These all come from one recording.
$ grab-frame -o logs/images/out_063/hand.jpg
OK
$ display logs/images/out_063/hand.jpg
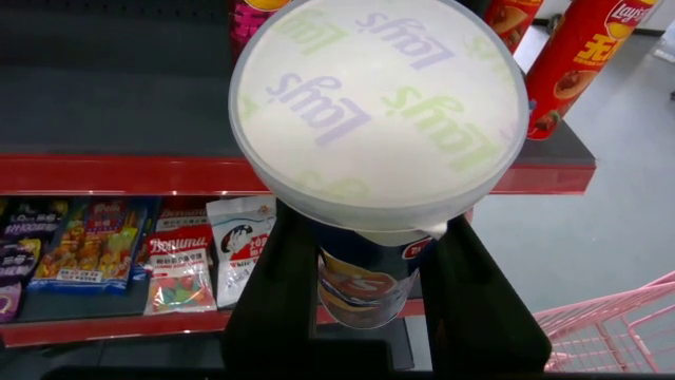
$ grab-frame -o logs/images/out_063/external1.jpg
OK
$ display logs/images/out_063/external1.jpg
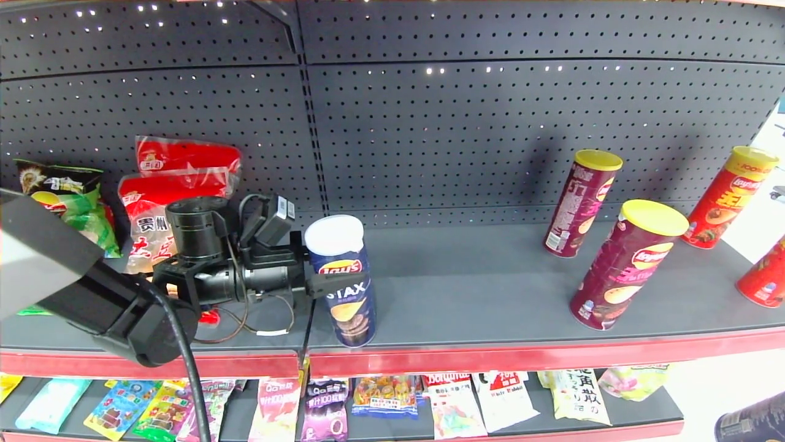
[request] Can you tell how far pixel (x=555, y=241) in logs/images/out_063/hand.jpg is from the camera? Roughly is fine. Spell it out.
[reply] one thousand five hundred thirty-six millimetres
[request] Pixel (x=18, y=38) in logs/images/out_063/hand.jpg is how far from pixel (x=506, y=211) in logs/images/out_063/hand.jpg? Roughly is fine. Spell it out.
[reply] one thousand six hundred eighty-three millimetres
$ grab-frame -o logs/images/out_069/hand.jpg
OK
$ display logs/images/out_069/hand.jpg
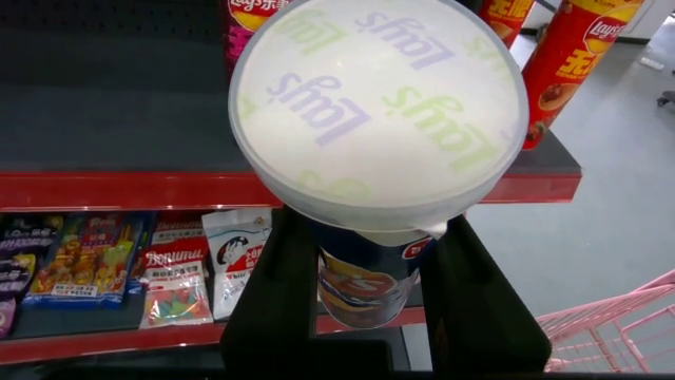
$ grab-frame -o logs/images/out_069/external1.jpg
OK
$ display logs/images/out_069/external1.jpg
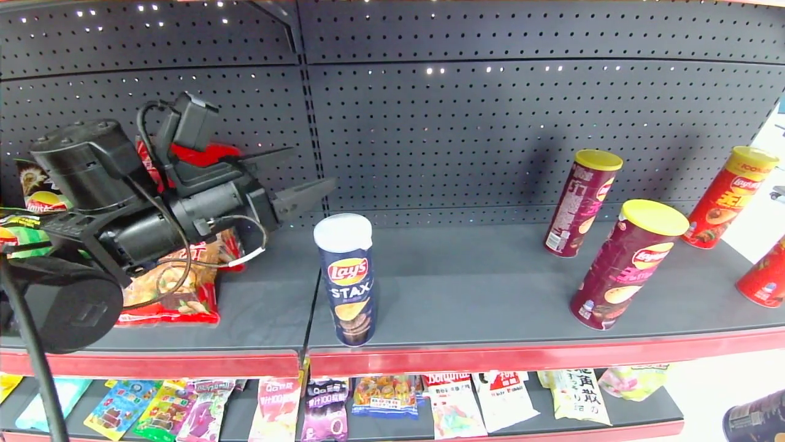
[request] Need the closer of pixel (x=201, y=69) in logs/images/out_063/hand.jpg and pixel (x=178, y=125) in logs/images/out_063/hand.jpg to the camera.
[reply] pixel (x=178, y=125) in logs/images/out_063/hand.jpg
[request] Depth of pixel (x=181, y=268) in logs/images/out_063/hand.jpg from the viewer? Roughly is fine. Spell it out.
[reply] six hundred seventy-two millimetres
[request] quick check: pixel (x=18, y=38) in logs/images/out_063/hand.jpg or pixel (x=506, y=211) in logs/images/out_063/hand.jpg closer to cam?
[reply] pixel (x=18, y=38) in logs/images/out_063/hand.jpg
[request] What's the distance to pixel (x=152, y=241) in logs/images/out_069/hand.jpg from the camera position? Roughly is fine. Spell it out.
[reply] seven hundred twenty-one millimetres
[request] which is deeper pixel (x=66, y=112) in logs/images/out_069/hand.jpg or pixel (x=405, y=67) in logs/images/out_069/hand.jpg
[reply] pixel (x=66, y=112) in logs/images/out_069/hand.jpg
